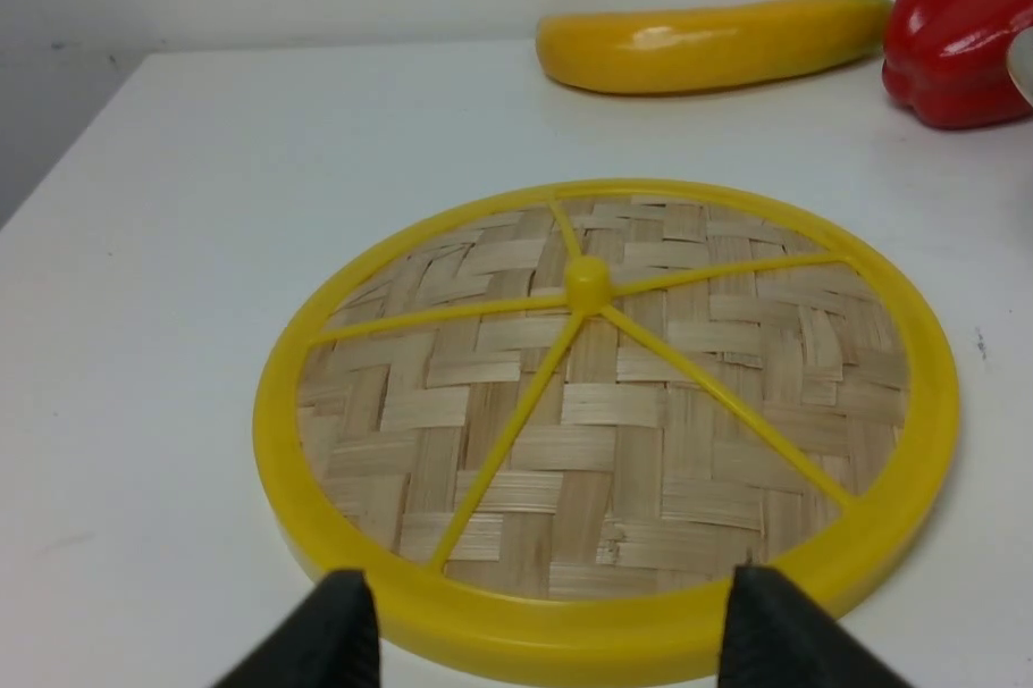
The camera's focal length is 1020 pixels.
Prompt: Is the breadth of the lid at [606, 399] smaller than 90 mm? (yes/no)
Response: No.

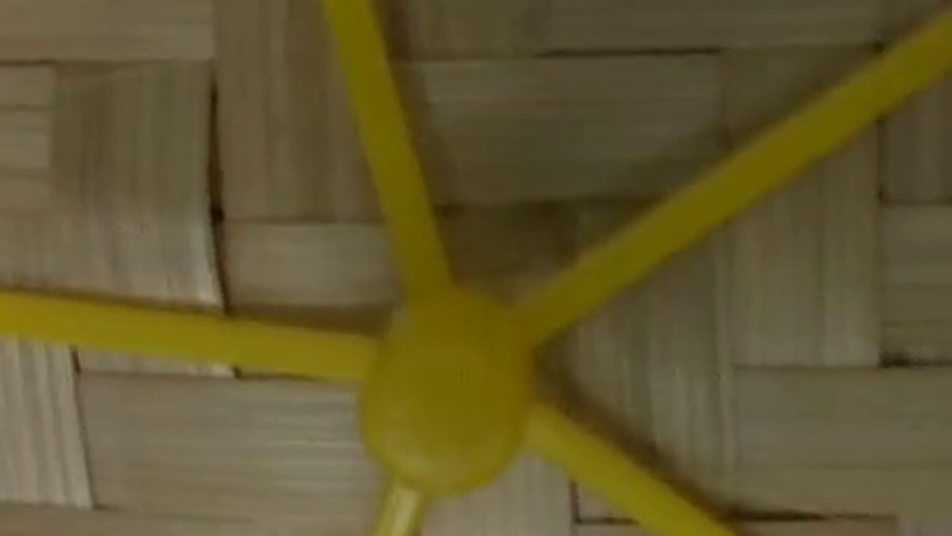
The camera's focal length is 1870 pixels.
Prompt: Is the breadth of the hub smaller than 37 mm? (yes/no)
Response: Yes.

